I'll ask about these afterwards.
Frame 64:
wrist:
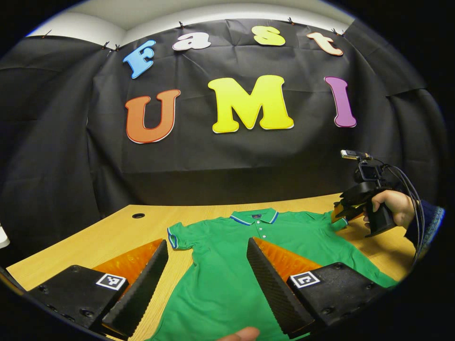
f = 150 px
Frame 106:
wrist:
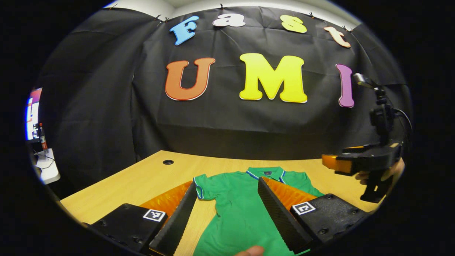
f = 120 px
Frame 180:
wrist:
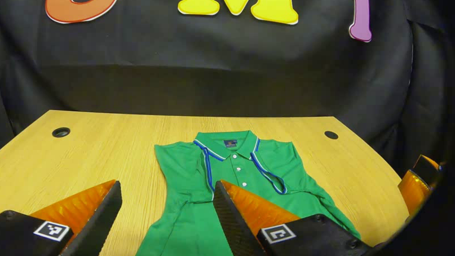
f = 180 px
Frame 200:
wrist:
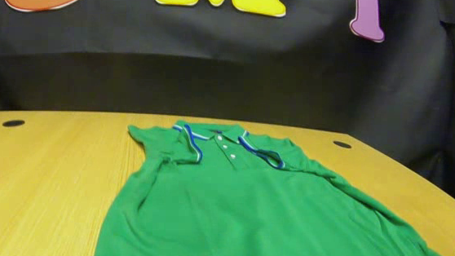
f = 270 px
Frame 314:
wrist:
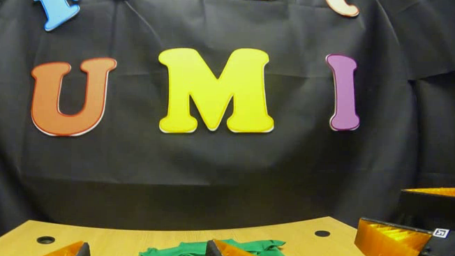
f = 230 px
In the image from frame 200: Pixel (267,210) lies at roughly 28.0 cm from the camera.
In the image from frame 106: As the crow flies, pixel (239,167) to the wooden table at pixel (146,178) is 39.2 cm.
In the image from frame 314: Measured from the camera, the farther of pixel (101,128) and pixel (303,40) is pixel (303,40).
